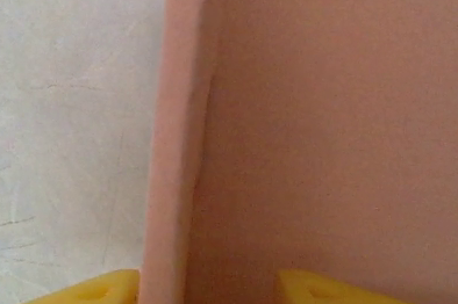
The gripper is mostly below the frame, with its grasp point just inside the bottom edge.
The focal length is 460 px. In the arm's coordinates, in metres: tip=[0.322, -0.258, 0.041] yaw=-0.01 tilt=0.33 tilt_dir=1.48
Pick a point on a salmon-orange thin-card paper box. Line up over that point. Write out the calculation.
Salmon-orange thin-card paper box: at (369, 113)
Spot straight below the gripper: (205, 258)
Error right in the picture ≈ 0.039 m
Error up in the picture ≈ 0.034 m
Picture right, in the arm's axes = (cos(yaw), sin(yaw)) = (cos(-0.01), sin(-0.01)) = (1.000, -0.010)
Picture up, in the arm's axes = (-sin(yaw), cos(yaw)) = (0.010, 1.000)
Move = error right · picture right + error up · picture up = 0.039 · (1.000, -0.010) + 0.034 · (0.010, 1.000) = (0.039, 0.034) m
Goal = tip + move = (0.322, -0.258) + (0.039, 0.034) = (0.361, -0.224) m
Distance to move = √(0.039² + 0.034²) = 0.052 m
Lined up before moving (within 0.02 m)? 0.052 ≥ 0.02, so no
